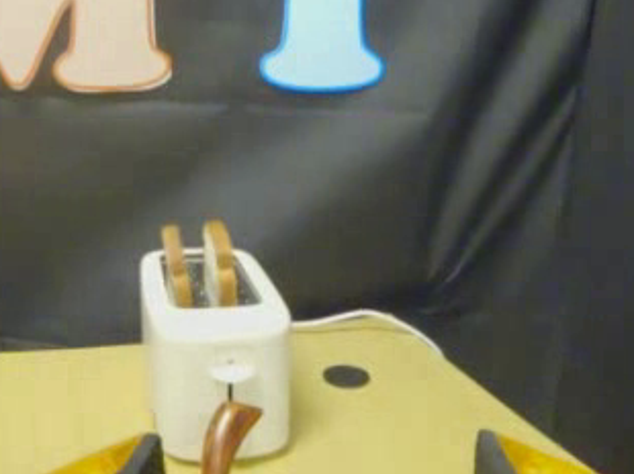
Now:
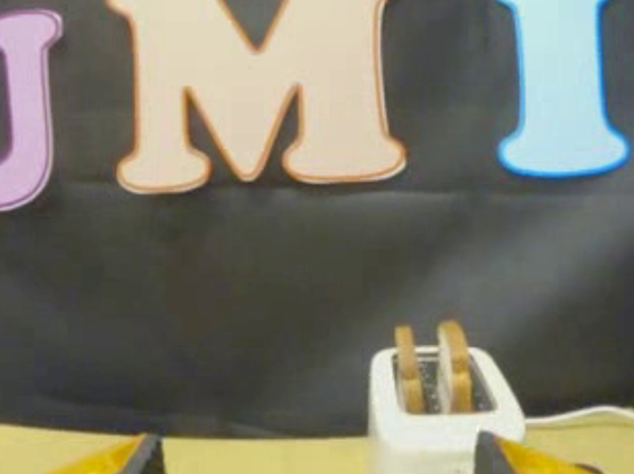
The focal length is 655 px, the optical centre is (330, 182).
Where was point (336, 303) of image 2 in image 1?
[100, 209]
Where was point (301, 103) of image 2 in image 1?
[74, 14]
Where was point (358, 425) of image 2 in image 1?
[132, 325]
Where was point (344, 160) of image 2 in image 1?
[112, 70]
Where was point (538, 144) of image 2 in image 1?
[298, 60]
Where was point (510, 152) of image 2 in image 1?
[270, 66]
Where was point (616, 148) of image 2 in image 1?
[371, 67]
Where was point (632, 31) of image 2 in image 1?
out of view
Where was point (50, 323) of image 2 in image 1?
out of view
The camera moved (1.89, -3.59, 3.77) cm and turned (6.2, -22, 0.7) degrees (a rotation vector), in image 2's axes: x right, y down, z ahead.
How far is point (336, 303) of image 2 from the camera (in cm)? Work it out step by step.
In image 1: (100, 209)
Lens distortion: too large to triangulate
Depth ≈ 83.2 cm
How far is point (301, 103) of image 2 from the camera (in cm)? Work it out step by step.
In image 1: (74, 14)
Lens distortion: too large to triangulate
Depth ≈ 80.6 cm
